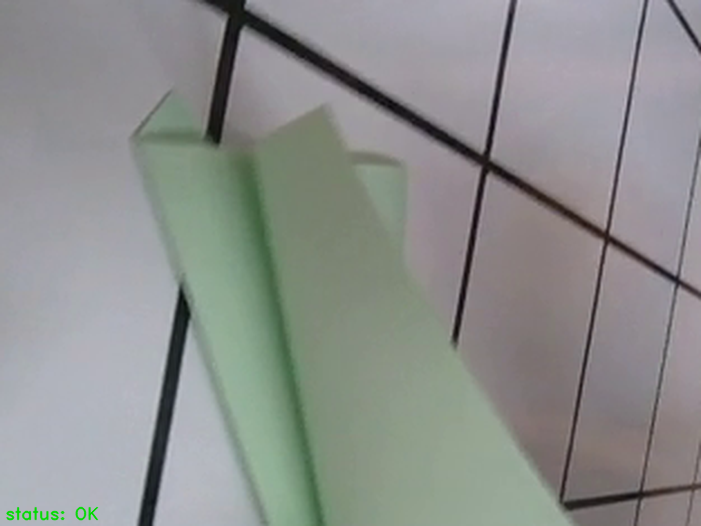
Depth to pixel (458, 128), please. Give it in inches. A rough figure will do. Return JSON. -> {"estimate_in": 9}
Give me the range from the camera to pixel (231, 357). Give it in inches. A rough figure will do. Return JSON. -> {"estimate_in": 7}
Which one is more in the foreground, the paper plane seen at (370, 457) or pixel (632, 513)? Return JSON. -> {"estimate": "paper plane seen at (370, 457)"}
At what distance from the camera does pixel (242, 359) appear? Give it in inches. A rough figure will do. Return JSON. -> {"estimate_in": 7}
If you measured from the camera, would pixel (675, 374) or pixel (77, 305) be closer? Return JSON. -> {"estimate": "pixel (77, 305)"}
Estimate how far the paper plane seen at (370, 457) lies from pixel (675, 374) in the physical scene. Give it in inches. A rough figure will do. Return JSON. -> {"estimate_in": 11}
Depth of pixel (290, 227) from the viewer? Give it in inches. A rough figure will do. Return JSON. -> {"estimate_in": 7}
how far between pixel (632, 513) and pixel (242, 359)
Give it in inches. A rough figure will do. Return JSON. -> {"estimate_in": 11}
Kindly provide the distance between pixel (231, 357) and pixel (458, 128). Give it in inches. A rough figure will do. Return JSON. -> {"estimate_in": 4}
